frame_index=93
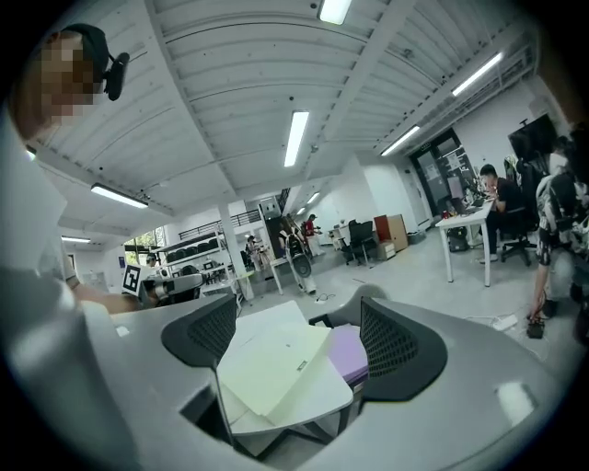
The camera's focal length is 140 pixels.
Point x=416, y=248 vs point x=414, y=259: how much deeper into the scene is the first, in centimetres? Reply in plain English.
Close to 43 cm.
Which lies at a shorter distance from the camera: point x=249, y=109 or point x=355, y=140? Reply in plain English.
Point x=249, y=109 is in front.
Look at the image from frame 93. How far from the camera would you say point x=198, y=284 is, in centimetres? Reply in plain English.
Its depth is about 23 cm.
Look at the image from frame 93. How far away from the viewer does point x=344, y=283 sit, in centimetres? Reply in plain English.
Depth: 249 cm.
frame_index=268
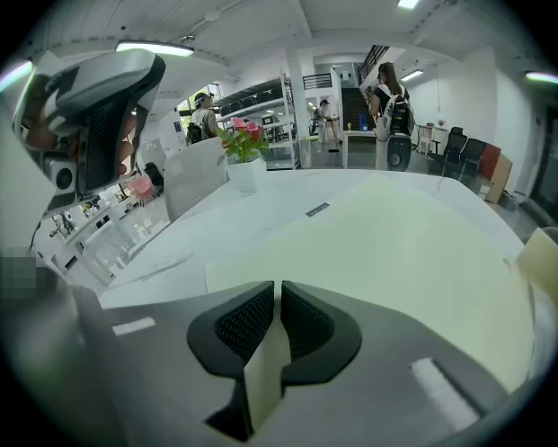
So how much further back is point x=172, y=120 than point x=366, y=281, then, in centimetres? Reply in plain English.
Depth difference is 361 cm.
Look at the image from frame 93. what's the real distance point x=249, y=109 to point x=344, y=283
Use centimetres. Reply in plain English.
They're about 323 cm apart.
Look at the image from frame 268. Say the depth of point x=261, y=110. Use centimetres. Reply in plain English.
About 228 cm from the camera.
